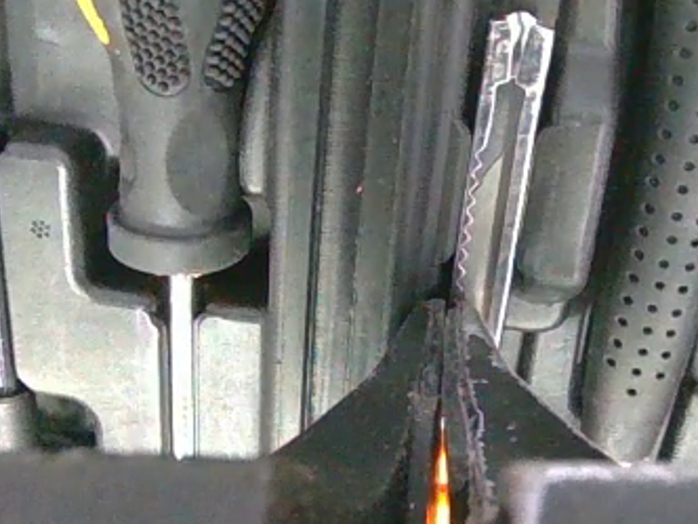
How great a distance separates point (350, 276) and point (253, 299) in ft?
0.075

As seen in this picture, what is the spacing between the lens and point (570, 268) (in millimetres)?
135

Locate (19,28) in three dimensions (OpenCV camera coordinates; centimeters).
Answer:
(-5.3, -3.8, 13.8)

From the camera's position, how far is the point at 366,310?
0.138 metres

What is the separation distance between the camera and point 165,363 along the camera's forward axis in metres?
0.159

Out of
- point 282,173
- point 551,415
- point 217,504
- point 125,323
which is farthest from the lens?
point 125,323

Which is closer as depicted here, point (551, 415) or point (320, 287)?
point (551, 415)

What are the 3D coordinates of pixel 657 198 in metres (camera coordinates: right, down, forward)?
(0.051, -0.010, 0.131)

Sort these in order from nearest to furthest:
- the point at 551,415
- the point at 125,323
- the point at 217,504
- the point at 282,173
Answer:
1. the point at 217,504
2. the point at 551,415
3. the point at 282,173
4. the point at 125,323

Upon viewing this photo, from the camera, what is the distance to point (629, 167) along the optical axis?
134 millimetres

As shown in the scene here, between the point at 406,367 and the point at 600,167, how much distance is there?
0.046 m

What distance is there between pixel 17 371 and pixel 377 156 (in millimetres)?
84

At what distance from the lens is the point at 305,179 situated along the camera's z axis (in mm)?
129

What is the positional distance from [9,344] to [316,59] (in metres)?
0.084

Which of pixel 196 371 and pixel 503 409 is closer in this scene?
pixel 503 409

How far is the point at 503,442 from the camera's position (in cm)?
8.4

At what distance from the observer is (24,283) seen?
154mm

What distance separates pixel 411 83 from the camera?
12.1 cm

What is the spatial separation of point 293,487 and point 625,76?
0.108 m

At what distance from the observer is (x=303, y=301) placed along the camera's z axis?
0.461 ft

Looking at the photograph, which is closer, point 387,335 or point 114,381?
point 387,335

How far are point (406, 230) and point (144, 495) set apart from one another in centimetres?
9.9

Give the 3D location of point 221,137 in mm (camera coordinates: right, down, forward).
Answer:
(-20, -20, 134)
